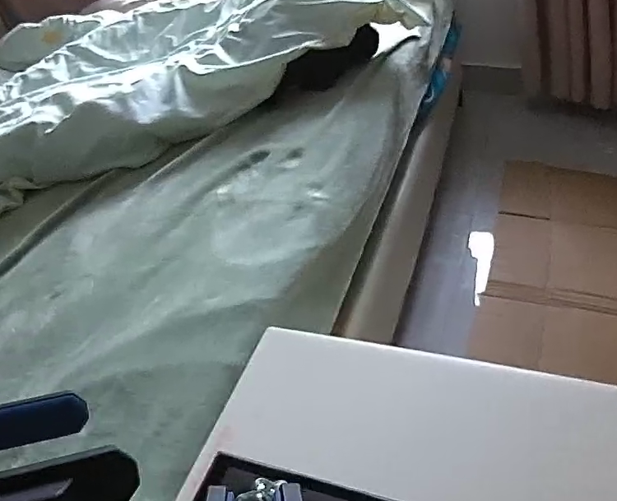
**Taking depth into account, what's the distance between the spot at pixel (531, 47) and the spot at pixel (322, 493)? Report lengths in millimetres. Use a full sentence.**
distance from the spot at pixel (531, 47) to the spot at pixel (322, 493) is roughly 1496 mm

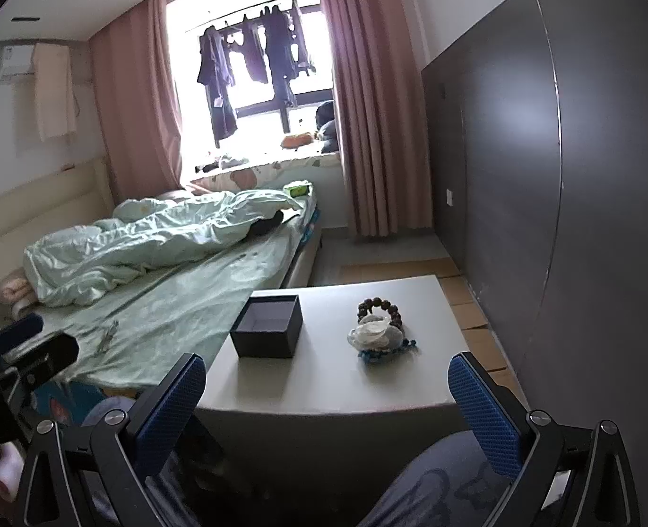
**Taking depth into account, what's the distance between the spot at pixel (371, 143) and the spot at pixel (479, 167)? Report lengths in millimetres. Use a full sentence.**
distance from the spot at pixel (371, 143) to the spot at pixel (479, 167) is roughly 843 mm

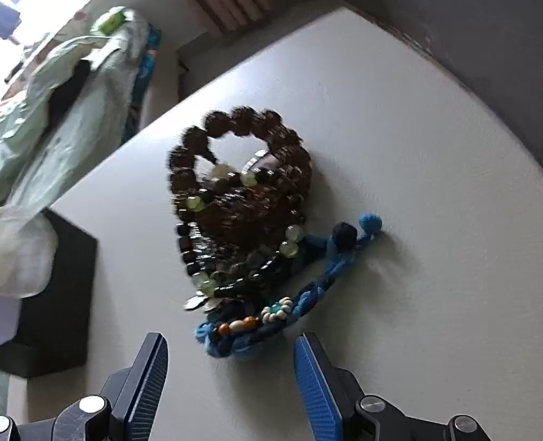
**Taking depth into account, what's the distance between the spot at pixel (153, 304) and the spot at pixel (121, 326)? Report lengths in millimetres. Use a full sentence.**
distance from the spot at pixel (153, 304) to the spot at pixel (121, 326) is roughly 30 mm

